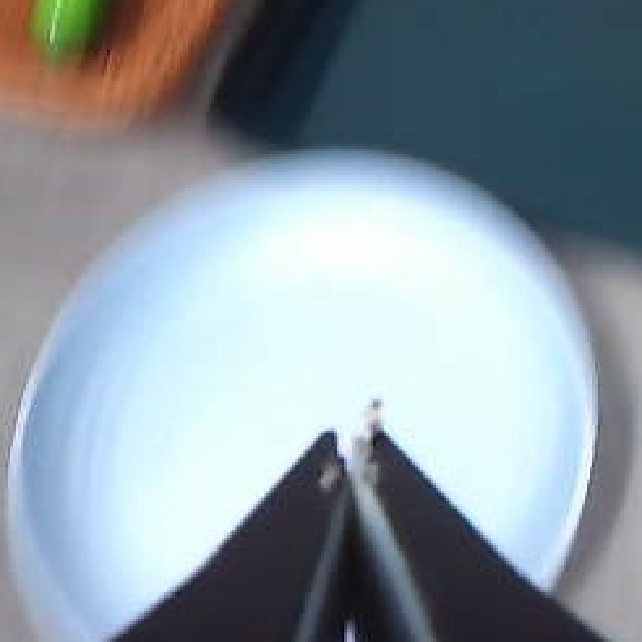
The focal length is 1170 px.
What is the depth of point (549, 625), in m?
0.088
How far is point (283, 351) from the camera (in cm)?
43.0
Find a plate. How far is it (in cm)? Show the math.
Pixel: (283, 345)
Edge pixels: (14, 436), (592, 345)
Size in the image = √((592 - 14)² + (436 - 345)²) = 585 px
Real size ≈ 20.6 cm
Distance = focal length · real size / size in the image = 1170 · 20.6 / 585 = 41.2 cm
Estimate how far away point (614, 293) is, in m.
0.408
